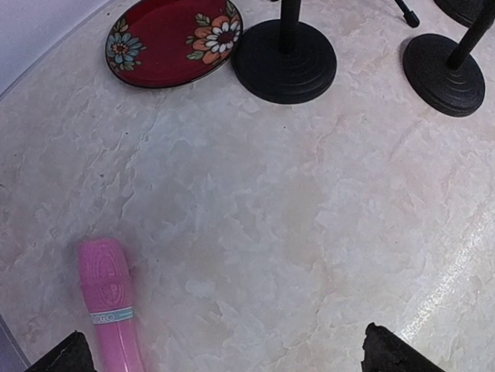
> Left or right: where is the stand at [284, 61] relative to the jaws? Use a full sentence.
For alignment with the stand at [284, 61], the direction of travel is right.
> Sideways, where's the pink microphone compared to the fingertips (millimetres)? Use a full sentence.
With respect to the gripper tips, the lateral displacement of the pink microphone is 95 mm left.
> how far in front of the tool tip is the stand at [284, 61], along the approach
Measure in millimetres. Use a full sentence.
The axial distance from the jaws to the stand at [284, 61] is 267 mm.
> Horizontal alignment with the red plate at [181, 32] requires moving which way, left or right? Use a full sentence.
Compared with the jaws, the red plate is off to the left.
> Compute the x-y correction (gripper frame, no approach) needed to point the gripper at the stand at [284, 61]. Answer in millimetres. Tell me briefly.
The gripper should go 61 mm right and 72 mm up.
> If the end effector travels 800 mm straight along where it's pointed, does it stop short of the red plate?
Nope
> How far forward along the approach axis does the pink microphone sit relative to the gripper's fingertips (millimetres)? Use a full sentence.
Only counting the approach direction, the pink microphone is forward of the fingertip plane by 120 mm.
